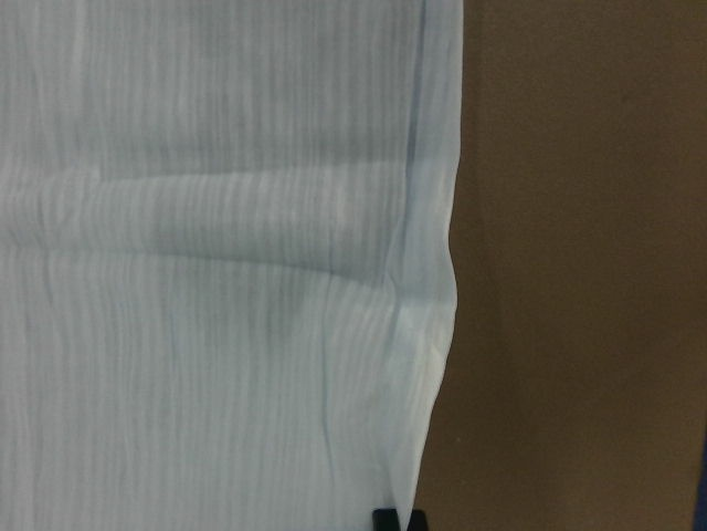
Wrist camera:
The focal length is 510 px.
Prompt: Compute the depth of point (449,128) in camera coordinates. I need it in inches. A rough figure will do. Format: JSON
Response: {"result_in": 7}

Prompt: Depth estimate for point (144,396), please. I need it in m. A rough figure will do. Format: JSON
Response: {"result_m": 0.19}

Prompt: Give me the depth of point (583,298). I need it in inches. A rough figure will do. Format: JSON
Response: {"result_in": 7}

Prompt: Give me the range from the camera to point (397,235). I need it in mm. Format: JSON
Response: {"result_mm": 175}

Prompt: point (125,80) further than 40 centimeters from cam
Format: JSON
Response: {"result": false}

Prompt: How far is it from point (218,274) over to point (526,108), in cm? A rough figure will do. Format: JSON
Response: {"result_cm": 12}

